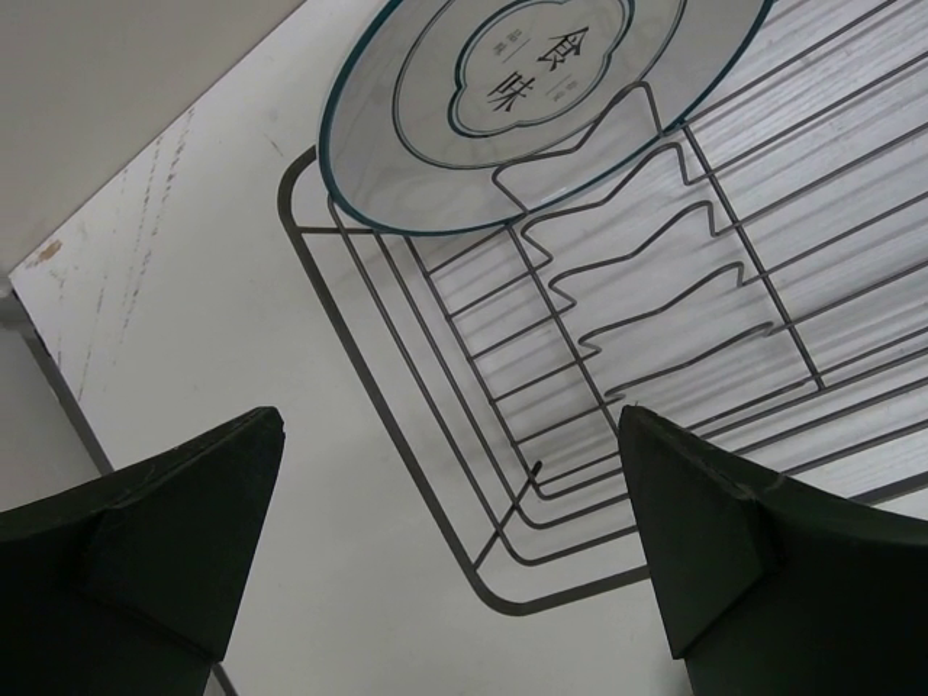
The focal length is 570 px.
In camera coordinates, the rack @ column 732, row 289 has a depth of 32.8 cm.
Counting only the direction the gripper points, the plate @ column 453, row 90 is ahead of the jaw tips by 15.0 cm.
The lateral correction needed for the rack is to the right.
